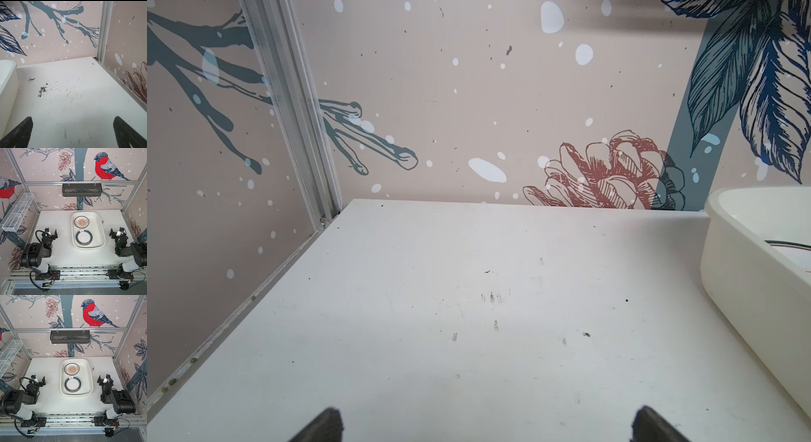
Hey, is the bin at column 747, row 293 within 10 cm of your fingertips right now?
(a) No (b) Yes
a
